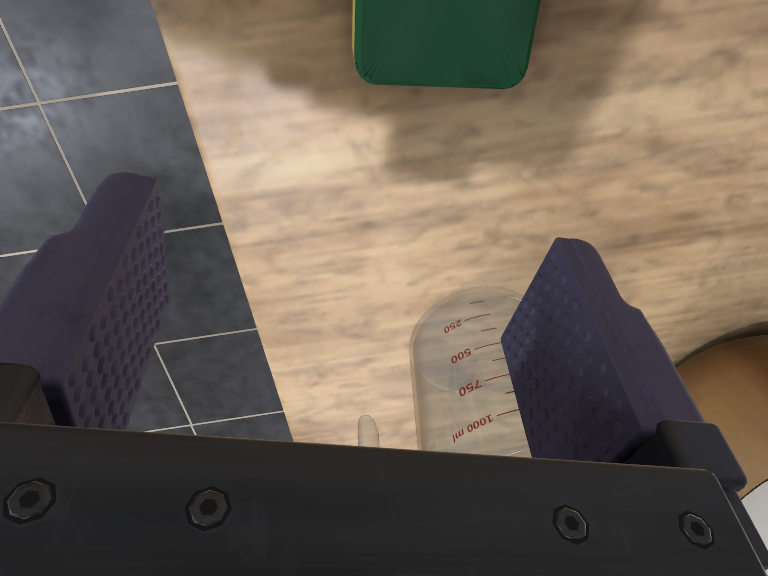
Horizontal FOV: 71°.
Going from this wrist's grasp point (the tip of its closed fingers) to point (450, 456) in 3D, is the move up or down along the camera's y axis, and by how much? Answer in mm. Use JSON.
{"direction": "down", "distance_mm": 26}

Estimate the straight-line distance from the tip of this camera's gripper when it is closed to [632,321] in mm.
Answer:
63

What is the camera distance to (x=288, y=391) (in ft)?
1.070

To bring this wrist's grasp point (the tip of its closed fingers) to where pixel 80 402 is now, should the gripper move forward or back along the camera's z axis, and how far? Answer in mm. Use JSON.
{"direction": "back", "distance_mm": 50}

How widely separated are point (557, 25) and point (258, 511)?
0.756 ft

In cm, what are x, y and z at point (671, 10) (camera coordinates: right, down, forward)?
(12.1, -11.7, 22.5)

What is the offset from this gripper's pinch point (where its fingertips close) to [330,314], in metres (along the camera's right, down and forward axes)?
(-0.023, 0.019, 0.166)

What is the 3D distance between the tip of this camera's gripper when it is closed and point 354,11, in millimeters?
116

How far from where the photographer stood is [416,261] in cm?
28.3

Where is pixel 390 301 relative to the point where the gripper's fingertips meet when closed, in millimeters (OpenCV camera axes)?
(10, 12, 164)

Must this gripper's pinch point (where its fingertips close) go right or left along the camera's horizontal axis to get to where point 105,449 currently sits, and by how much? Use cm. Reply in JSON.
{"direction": "left", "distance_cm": 2.5}

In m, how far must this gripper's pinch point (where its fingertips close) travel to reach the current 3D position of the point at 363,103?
0.129

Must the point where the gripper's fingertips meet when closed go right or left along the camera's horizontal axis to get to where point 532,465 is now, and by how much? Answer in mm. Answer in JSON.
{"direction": "right", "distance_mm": 27}

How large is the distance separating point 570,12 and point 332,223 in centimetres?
13.9

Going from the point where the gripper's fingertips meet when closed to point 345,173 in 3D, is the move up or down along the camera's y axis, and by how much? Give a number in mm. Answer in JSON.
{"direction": "up", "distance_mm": 50}

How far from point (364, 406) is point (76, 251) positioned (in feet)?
0.869

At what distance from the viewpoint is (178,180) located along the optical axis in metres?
1.120

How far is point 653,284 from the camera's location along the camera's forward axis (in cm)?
30.4

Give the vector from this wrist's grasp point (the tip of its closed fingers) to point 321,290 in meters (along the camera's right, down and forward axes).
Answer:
(-0.027, 0.006, 0.156)

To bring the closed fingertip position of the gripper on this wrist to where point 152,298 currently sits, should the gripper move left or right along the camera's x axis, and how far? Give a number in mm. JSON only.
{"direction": "left", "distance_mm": 44}
